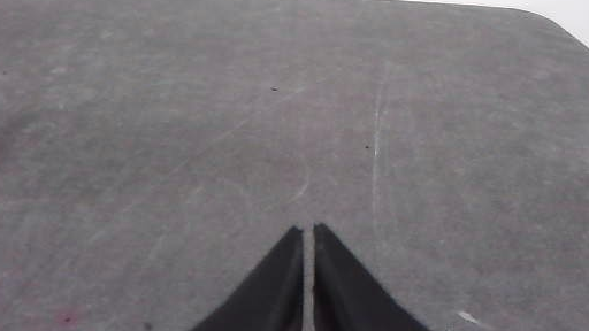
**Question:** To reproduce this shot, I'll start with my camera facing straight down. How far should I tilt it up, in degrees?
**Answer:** 54°.

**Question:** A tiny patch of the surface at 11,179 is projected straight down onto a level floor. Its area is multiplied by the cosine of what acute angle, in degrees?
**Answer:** 0°.

